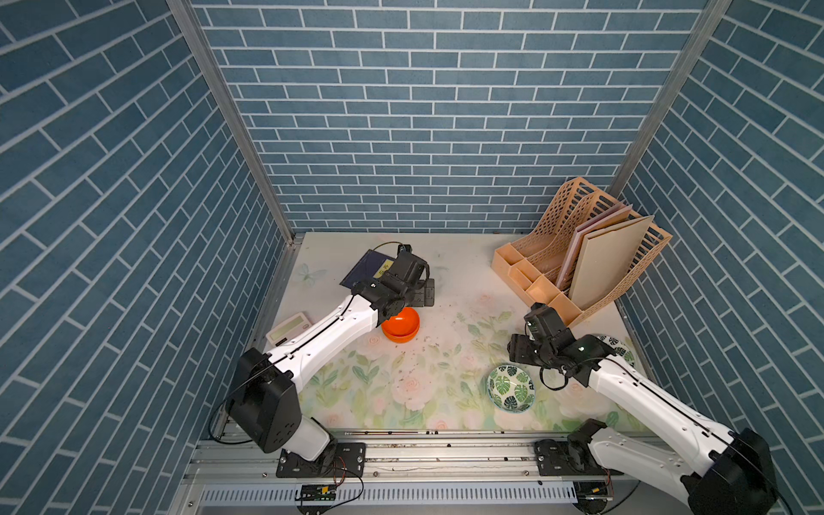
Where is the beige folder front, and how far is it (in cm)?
(608, 254), 103.7 cm
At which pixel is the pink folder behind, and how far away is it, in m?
(565, 277), 0.939 m
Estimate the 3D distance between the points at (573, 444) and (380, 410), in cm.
45.9
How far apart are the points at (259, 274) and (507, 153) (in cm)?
90.8
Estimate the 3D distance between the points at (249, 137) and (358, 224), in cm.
45.4
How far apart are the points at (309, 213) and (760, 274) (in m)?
1.267
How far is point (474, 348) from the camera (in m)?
0.944
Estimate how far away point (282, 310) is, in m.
1.023
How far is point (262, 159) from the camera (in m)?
1.018
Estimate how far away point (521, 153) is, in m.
1.002
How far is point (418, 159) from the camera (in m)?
1.017
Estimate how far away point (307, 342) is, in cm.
47.4
